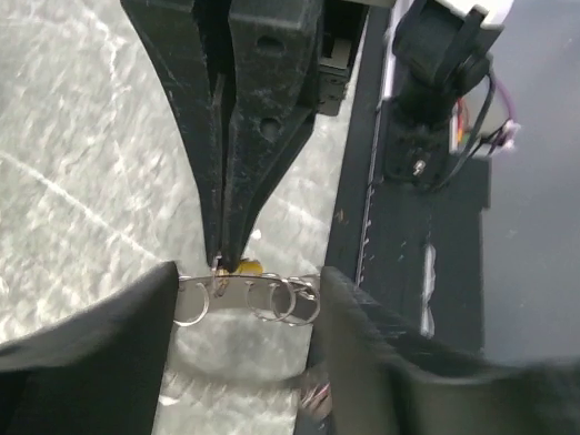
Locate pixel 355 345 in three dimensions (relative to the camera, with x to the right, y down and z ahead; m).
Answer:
(0.014, 0.028, 0.096)

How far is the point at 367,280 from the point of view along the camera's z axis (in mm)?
426

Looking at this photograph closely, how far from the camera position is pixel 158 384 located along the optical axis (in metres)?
0.125

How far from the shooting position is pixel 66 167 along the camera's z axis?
0.482 meters

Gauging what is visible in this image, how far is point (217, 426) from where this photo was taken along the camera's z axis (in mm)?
363

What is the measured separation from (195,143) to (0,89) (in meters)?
0.532

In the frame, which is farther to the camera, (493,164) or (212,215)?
(493,164)

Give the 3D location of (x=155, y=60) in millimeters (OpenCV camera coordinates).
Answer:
(-40, -46, 126)

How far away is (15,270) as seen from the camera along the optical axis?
42.3 cm

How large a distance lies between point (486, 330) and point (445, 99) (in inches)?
9.16

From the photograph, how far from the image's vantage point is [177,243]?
441 millimetres

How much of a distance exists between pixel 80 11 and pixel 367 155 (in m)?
0.461

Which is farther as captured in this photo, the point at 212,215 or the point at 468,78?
the point at 468,78

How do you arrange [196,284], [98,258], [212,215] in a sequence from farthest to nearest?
1. [98,258]
2. [196,284]
3. [212,215]

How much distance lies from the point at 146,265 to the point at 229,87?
1.075ft

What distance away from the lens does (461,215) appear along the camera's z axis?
457 mm

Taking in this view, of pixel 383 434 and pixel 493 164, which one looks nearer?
pixel 383 434

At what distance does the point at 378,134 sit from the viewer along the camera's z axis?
1.677 ft

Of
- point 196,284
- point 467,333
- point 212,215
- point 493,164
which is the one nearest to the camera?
point 212,215

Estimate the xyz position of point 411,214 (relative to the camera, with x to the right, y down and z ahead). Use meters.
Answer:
(0.126, -0.003, 0.459)

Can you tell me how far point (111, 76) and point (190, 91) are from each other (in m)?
0.481

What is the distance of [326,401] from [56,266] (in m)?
0.294

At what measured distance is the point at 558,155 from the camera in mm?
496
